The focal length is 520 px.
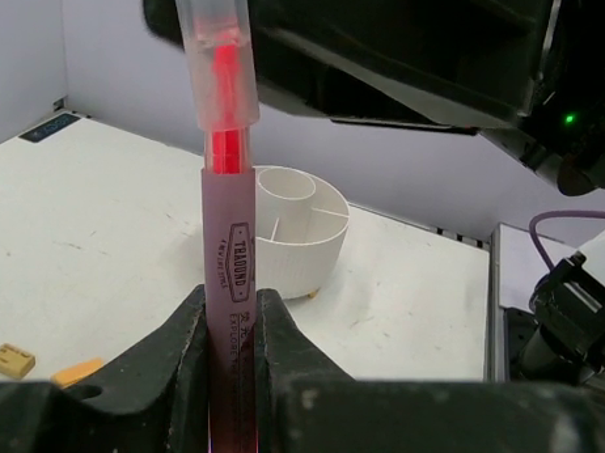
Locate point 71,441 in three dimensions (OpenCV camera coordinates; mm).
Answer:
(-19, 18, 40)

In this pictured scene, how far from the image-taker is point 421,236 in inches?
28.85

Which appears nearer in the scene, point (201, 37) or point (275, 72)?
point (201, 37)

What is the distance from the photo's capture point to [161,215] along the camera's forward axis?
0.65 metres

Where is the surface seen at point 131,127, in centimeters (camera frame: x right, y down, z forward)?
(-29.6, -17.1, 87.2)

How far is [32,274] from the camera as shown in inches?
20.53

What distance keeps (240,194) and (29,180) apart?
2.155 ft

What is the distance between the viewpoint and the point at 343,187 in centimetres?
82.1

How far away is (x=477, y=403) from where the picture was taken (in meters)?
0.03

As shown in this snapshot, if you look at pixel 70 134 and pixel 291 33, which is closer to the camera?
pixel 291 33

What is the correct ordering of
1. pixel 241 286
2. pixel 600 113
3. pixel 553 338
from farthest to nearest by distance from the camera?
pixel 553 338, pixel 600 113, pixel 241 286

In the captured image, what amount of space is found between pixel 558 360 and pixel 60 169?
0.64 metres

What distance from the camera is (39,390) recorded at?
36 mm

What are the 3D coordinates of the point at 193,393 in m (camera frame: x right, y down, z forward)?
(-0.020, 0.030, 0.090)

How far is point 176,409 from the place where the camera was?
7.4 centimetres

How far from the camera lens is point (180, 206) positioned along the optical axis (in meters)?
0.67

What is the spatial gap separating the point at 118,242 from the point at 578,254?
474 mm

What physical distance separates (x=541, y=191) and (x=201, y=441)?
74.1 cm

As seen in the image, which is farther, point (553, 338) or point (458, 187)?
point (458, 187)

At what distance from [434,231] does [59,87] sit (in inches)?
26.12

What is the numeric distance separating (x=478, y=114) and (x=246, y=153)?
2.20 inches

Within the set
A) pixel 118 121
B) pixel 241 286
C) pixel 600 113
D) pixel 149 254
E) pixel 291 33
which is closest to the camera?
pixel 291 33

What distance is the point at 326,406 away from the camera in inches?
1.32
